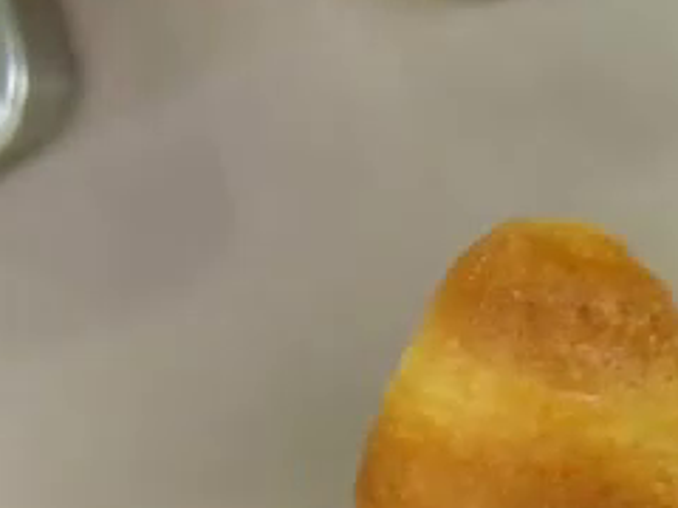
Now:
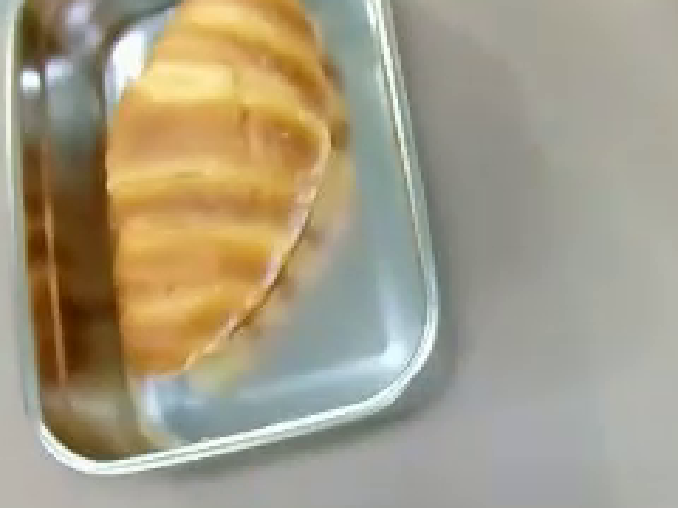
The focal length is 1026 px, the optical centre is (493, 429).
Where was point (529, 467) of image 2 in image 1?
[152, 166]
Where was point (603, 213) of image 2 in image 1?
out of view
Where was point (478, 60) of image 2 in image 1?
out of view
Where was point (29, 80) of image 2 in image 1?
out of view
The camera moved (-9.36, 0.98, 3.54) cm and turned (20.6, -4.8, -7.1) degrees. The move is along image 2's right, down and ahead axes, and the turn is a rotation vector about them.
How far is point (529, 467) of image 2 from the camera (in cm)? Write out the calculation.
In image 1: (152, 166)
Lens distortion: too large to triangulate
Depth by eye ≈ 31.2 cm
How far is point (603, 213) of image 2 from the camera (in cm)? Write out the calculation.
In image 1: out of view, so can't triangulate
Depth by eye ≈ 31.5 cm
